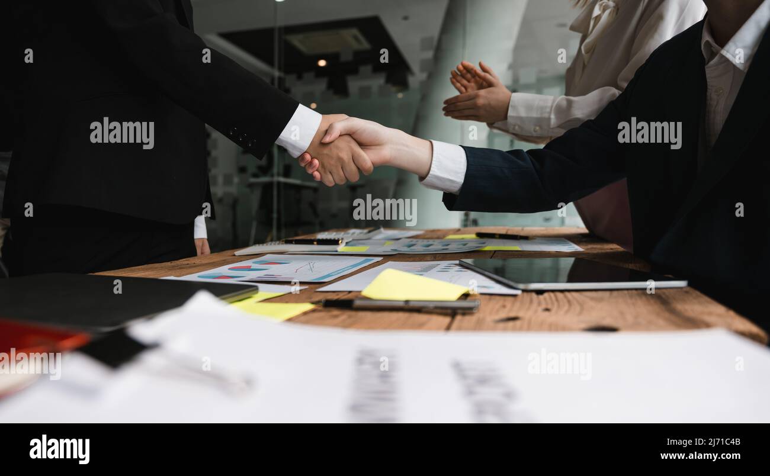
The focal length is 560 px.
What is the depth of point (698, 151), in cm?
71.3
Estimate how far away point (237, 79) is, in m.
0.802
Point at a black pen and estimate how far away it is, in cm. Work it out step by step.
Location: (402, 305)
Endpoints: (315, 304), (479, 305)
Size in pixels = sqrt((479 - 315)^2 + (305 - 304)^2) = 164 px
True size ≈ 13.2 cm
Distance from the camera = focal length * true size / size in pixels = 560 * 13.2 / 164 = 45.1 cm
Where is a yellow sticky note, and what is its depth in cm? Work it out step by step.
Location: (411, 287)
Endpoints: (361, 291), (467, 291)
Size in pixels = 467 - 361 = 106 px
True size ≈ 9.3 cm
Distance from the camera = focal length * true size / size in pixels = 560 * 9.3 / 106 = 49.1 cm
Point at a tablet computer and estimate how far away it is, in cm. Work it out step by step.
Location: (566, 275)
Endpoints: (459, 263), (686, 283)
Size in pixels = sqrt((686 - 459)^2 + (283 - 263)^2) = 228 px
True size ≈ 23.1 cm
Distance from the camera = focal length * true size / size in pixels = 560 * 23.1 / 228 = 56.7 cm
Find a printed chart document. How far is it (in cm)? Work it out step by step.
Location: (426, 271)
Endpoints: (320, 288), (520, 291)
Size in pixels = sqrt((520 - 320)^2 + (291 - 288)^2) = 200 px
True size ≈ 21.3 cm
Distance from the camera = focal length * true size / size in pixels = 560 * 21.3 / 200 = 59.6 cm
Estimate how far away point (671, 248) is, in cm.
62.0
